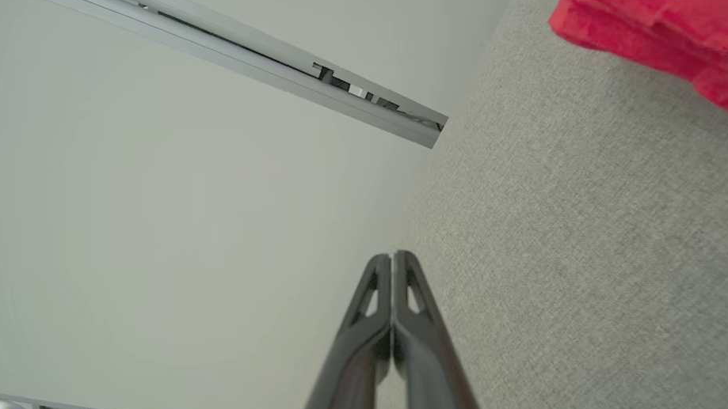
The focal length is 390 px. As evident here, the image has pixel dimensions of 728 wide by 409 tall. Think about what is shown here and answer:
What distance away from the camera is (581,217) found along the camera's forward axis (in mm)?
182

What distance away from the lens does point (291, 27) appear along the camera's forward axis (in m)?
0.63

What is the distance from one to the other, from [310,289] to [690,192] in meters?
0.77

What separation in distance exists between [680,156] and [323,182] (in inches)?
24.94

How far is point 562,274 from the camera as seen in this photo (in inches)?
7.12

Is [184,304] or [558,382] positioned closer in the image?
[558,382]

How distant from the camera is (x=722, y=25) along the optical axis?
0.357 feet

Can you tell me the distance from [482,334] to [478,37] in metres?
0.56

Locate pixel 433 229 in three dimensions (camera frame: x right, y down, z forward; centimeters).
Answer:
(6.1, 2.2, 34.0)

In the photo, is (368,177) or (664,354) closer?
(664,354)

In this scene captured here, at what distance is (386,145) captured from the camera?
72.5 centimetres

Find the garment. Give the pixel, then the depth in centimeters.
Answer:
[722, 0], 10.9 centimeters

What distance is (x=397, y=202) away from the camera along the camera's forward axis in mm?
761

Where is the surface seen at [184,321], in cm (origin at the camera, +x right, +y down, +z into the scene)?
(-38.6, 25.3, 85.1)

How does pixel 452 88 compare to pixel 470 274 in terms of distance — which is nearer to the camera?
pixel 470 274

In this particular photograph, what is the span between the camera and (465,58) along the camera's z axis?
25.92 inches

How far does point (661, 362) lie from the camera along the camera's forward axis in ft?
0.41

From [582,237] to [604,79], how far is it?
3.44 inches
